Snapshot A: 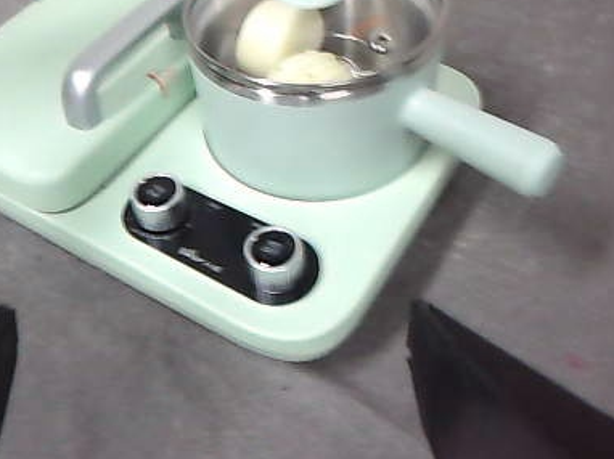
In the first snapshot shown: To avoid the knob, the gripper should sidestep right.
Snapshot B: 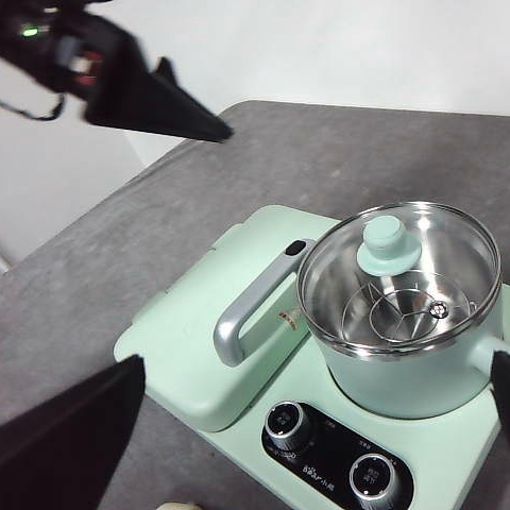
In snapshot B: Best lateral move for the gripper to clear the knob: left.
